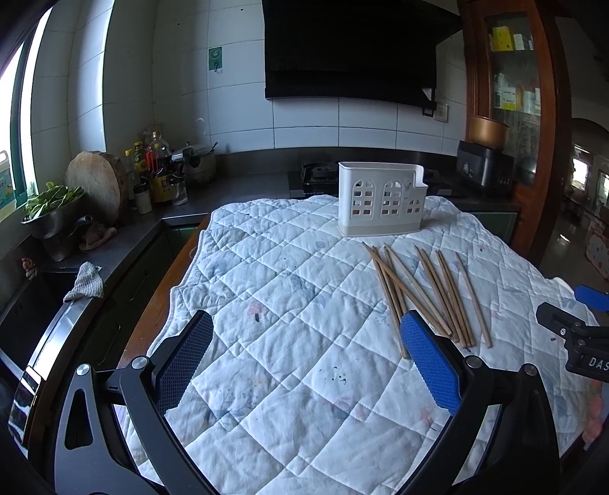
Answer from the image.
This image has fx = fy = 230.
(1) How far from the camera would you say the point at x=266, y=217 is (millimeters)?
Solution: The point at x=266, y=217 sits about 583 millimeters away.
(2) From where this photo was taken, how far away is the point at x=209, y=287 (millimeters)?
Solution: Around 345 millimeters.
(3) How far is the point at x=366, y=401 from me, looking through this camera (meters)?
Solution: It's roughly 0.187 meters from the lens.
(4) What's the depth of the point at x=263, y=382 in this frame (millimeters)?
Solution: It's about 211 millimeters away.
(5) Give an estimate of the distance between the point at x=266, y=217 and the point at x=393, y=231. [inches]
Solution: Approximately 12.1 inches.
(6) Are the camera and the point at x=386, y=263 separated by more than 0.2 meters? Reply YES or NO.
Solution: YES
